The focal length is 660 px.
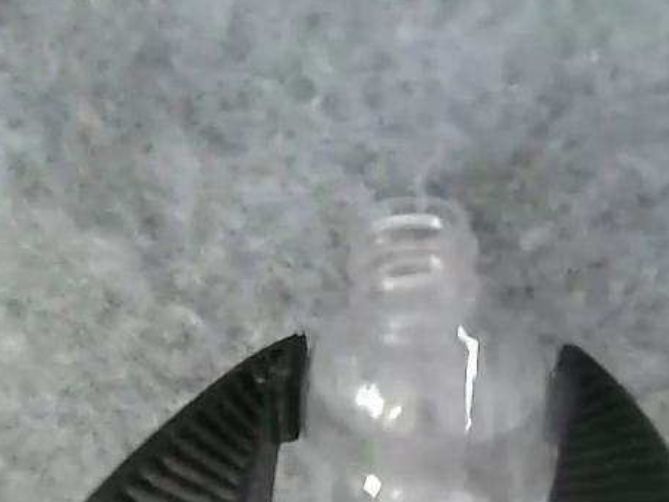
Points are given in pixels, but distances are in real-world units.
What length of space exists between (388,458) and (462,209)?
5.1 cm

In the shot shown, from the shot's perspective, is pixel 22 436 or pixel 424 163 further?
pixel 22 436

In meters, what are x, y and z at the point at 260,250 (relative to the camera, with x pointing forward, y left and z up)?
(0.126, 0.014, 0.000)

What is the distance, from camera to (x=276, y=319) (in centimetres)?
13.2

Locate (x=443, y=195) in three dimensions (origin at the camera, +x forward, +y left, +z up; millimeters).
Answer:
(115, -19, 10)

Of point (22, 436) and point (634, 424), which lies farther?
point (22, 436)

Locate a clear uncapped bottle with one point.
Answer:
(415, 326)

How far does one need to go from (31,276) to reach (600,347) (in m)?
0.113

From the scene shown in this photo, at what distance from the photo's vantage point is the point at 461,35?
10.4 cm

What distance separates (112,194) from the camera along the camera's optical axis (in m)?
0.126

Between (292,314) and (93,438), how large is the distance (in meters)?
0.061

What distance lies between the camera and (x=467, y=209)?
11.6cm

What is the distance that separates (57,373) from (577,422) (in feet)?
0.354

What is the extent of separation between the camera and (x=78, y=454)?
159 millimetres

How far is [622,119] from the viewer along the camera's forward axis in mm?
105

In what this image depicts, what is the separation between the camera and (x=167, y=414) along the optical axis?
0.488 ft

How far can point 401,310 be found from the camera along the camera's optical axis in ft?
0.386
